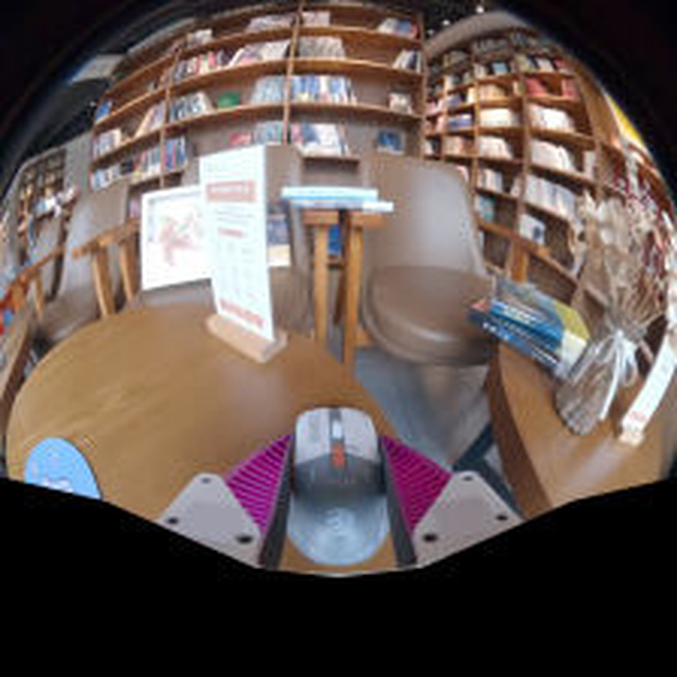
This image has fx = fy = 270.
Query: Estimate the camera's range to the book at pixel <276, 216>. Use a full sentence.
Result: The camera's distance to the book at pixel <276, 216> comes out to 72.9 centimeters.
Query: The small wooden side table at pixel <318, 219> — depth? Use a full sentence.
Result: From the lens, the small wooden side table at pixel <318, 219> is about 50.2 centimeters away.
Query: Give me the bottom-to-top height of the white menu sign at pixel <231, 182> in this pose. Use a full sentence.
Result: In this pose, the height of the white menu sign at pixel <231, 182> is 20.7 centimeters.
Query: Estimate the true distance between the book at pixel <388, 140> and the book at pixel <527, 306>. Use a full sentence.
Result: The distance of the book at pixel <388, 140> from the book at pixel <527, 306> is about 163.9 centimeters.
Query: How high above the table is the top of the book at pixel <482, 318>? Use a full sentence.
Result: Measured up from the table, the highest point of the book at pixel <482, 318> is at 2.3 centimeters.
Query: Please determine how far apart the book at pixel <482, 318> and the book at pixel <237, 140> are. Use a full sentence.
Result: A string stretched from the book at pixel <482, 318> to the book at pixel <237, 140> would measure 192.4 centimeters.
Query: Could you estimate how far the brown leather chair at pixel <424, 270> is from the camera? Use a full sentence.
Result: Along the camera's viewing axis, the brown leather chair at pixel <424, 270> is 81.5 centimeters out.
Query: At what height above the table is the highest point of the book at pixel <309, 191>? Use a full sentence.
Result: Measured up from the table, the highest point of the book at pixel <309, 191> is at 14.7 centimeters.
